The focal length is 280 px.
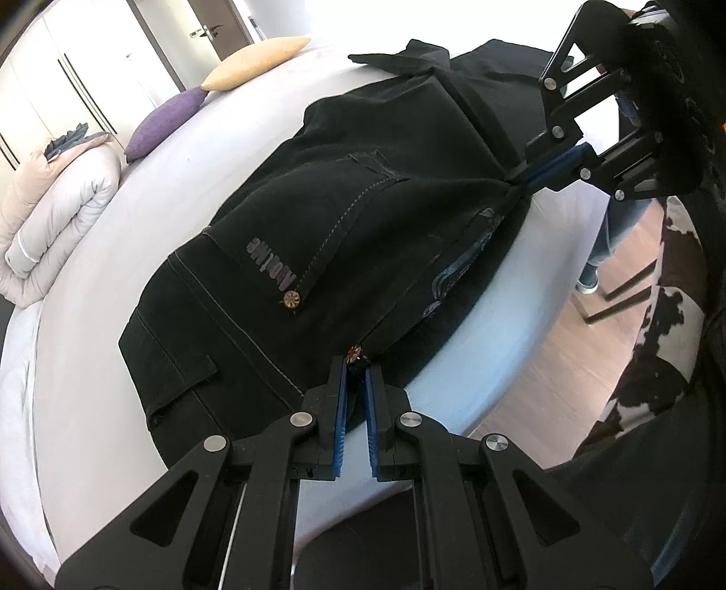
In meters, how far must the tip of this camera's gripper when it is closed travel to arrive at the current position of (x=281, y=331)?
0.04

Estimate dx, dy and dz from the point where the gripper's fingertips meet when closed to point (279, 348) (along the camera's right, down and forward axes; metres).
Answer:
(-0.035, -0.009, 0.000)

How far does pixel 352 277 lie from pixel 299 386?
5.8 centimetres

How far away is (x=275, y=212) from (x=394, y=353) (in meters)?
0.10

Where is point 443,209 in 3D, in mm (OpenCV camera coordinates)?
(50, -47, 144)

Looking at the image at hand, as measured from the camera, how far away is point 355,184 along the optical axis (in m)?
0.15

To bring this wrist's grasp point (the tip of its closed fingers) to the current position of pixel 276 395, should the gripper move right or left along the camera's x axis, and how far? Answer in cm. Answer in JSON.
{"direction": "left", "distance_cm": 3.5}

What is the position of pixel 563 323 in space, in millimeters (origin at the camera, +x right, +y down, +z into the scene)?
(722, 99, 750)

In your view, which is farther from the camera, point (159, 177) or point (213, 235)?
point (159, 177)

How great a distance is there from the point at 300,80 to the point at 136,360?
0.70m

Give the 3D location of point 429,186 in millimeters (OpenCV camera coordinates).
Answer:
(44, -62, 147)

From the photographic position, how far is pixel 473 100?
19.5cm

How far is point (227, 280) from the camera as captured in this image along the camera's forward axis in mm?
151

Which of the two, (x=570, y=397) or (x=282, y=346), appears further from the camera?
(x=570, y=397)

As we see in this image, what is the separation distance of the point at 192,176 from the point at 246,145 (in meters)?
0.12

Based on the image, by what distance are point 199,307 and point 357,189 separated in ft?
0.38

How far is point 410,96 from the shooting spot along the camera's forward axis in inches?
7.99

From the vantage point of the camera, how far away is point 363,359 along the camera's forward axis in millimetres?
116

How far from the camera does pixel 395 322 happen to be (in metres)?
0.12

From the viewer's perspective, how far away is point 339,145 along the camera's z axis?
193 millimetres

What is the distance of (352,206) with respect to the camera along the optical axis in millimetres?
147

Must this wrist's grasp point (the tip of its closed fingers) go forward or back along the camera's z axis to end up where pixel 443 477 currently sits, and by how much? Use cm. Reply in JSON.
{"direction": "back", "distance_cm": 7.6}

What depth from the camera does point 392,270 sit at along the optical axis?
0.13 metres

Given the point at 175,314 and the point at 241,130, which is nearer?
the point at 175,314

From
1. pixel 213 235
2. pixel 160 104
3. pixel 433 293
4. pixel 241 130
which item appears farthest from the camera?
pixel 160 104

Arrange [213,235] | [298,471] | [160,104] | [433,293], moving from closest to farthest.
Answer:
[298,471] → [433,293] → [213,235] → [160,104]

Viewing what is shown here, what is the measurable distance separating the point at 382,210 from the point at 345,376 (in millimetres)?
87
